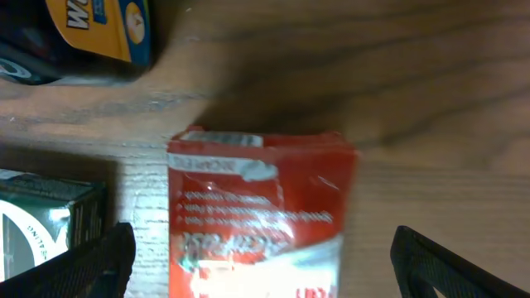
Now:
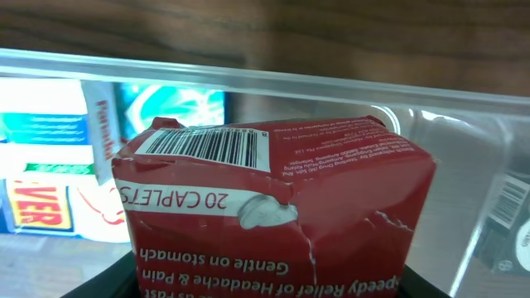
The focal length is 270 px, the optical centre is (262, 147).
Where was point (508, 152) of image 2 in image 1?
out of view
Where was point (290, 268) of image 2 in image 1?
moved
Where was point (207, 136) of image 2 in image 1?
moved
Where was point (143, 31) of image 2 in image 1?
out of view
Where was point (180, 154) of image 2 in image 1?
moved
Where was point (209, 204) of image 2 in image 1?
moved
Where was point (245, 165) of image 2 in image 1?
moved
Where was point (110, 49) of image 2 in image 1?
out of view
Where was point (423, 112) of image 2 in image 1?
out of view
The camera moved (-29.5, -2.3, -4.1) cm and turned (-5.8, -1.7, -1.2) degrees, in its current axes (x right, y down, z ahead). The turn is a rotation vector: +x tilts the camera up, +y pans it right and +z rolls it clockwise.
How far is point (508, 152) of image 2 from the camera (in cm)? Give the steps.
In image 1: out of view, so can't triangulate
Estimated depth ~ 17.3 cm
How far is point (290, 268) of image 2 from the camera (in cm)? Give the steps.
In image 1: it moved, so can't triangulate
Estimated depth ~ 5.9 cm
